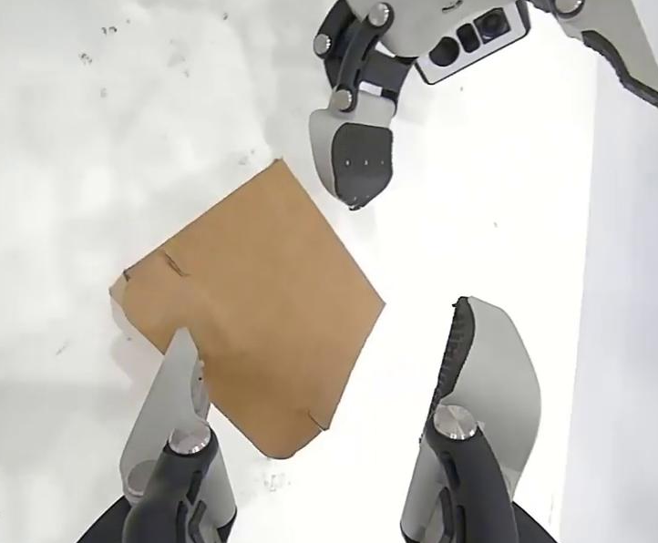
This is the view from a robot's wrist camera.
By how much does the camera's distance to the surface at (519,154) exceed its distance to the surface at (303,78)?
=> ~0.102 m
Estimate depth: the surface at (164,115).
=> ~0.253 m
Find the real distance, not the image one, between the surface at (379,88) and the surface at (354,18).
=> ~0.031 m
